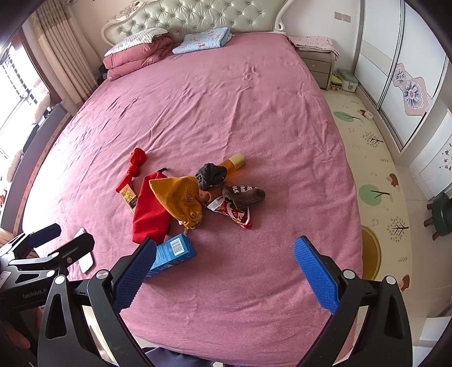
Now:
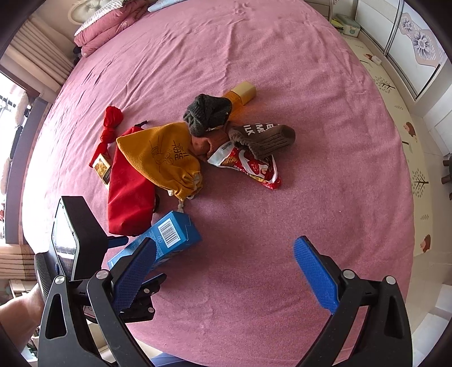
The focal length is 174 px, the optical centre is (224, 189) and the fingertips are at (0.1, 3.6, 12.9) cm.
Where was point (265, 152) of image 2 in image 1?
[243, 205]
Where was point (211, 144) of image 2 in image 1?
[210, 196]
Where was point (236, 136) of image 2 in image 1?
[226, 194]
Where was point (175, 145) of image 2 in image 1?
[187, 192]
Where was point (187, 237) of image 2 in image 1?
[188, 250]
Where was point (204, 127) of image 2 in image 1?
[207, 185]
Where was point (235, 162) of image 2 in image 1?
[224, 209]
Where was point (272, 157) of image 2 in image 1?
[247, 208]
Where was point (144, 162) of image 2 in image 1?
[167, 201]
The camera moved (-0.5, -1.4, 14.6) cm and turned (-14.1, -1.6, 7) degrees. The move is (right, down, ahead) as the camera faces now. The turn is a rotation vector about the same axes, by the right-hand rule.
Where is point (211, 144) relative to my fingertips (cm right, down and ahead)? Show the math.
Same point in image 1: (210, 196)
Lens distortion: too large to triangulate
Depth: about 23.5 cm
Right of the camera: about -1.9 cm
Down from the camera: about -6.3 cm
Offset = (right, down, depth) - fingertips = (-1.9, -6.3, 23.5) - (0.1, 3.6, 12.9) = (-2.0, -9.9, 10.6) cm
Between the fingers? no
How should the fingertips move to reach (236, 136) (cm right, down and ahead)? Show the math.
Same point in image 1: (226, 194)
Lens distortion: too large to triangulate
Depth: about 21.8 cm
Right of the camera: about 1.5 cm
Down from the camera: about -6.9 cm
Offset = (right, down, depth) - fingertips = (1.5, -6.9, 21.8) - (0.1, 3.6, 12.9) = (1.4, -10.5, 8.9) cm
Between the fingers? no
